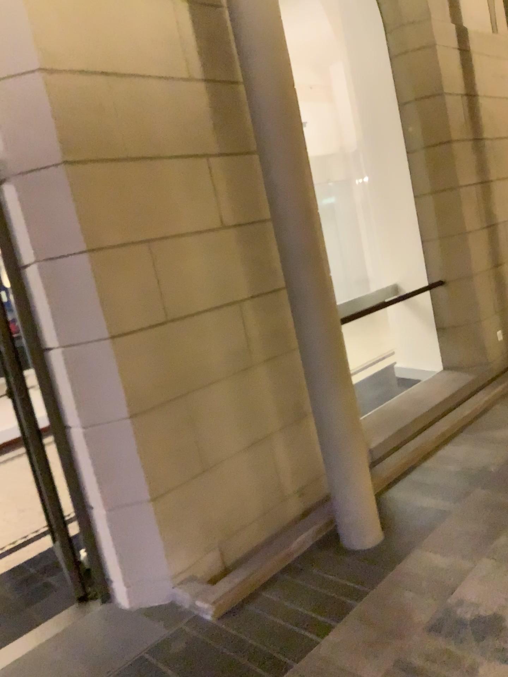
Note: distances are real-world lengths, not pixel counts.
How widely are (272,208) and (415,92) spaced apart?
9.53ft

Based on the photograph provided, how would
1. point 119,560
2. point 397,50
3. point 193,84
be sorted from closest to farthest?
point 119,560 < point 193,84 < point 397,50

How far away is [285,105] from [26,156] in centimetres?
116

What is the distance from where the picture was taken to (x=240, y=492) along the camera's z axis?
3.07 meters

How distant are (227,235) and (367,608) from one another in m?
1.93

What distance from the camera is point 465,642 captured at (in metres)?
2.08

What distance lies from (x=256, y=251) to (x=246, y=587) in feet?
5.75

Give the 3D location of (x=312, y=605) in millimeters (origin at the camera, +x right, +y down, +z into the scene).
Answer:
(258, 1192, 2465)

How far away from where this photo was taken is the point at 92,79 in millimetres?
2559

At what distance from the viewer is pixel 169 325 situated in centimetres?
281

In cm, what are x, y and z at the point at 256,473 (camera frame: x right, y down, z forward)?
(2, 79, 316)

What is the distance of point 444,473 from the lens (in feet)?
11.1

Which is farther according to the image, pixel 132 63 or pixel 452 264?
pixel 452 264

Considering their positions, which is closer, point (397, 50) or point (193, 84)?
point (193, 84)

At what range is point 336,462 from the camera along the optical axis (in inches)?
110

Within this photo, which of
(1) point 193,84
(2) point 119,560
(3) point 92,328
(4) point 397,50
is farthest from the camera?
(4) point 397,50

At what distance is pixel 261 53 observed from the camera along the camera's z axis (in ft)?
8.26

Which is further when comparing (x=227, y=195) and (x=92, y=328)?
(x=227, y=195)

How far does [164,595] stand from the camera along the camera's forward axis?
2715mm

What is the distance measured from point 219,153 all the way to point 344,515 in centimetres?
201

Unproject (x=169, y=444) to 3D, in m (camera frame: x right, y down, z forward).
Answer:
(-0.41, 0.55, 2.77)

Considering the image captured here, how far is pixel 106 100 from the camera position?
260 cm

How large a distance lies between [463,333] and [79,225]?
3.65 meters
